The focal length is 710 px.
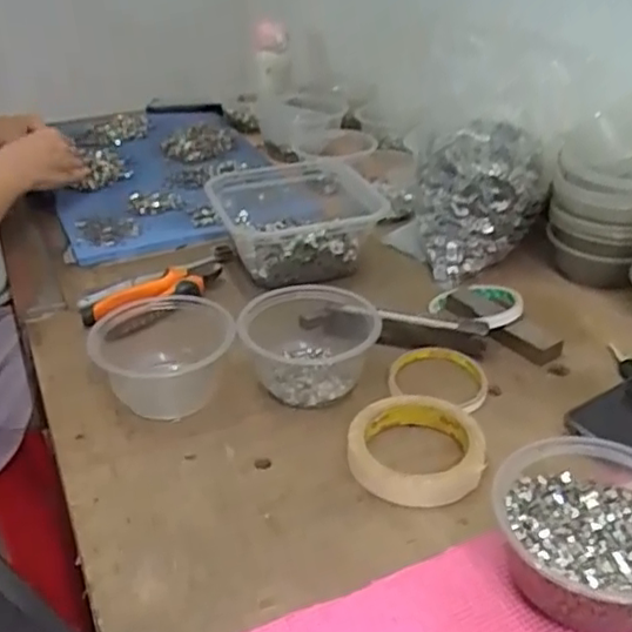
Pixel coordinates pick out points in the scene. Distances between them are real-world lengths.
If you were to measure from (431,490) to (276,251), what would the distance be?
12.25 inches

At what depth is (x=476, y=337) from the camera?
2.073 ft

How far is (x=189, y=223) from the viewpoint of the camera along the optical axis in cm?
85.4

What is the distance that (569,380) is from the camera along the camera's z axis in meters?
0.615

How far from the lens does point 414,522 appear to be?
482 mm

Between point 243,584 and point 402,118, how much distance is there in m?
0.936

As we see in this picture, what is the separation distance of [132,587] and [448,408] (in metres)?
0.262

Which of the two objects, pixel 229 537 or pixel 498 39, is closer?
pixel 229 537

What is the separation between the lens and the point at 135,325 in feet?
2.112

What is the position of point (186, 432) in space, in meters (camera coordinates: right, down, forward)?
(-0.101, 0.091, 0.554)

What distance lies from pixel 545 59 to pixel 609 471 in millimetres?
479

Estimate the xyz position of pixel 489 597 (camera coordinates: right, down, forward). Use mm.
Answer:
(102, 166, 420)

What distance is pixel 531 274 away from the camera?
30.47 inches

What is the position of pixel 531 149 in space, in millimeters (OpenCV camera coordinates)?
(235, -182, 785)

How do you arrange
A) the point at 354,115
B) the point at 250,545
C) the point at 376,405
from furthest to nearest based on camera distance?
1. the point at 354,115
2. the point at 376,405
3. the point at 250,545

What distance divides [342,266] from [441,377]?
18.4 cm

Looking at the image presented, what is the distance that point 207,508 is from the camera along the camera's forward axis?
488mm

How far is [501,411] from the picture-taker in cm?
58.7

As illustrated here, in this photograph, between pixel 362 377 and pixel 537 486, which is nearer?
pixel 537 486

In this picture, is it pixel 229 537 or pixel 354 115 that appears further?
pixel 354 115

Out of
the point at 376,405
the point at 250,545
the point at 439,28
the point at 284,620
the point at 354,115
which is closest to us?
the point at 284,620

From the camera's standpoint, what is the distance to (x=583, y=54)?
2.466 feet

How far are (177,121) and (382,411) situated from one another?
82.6 cm
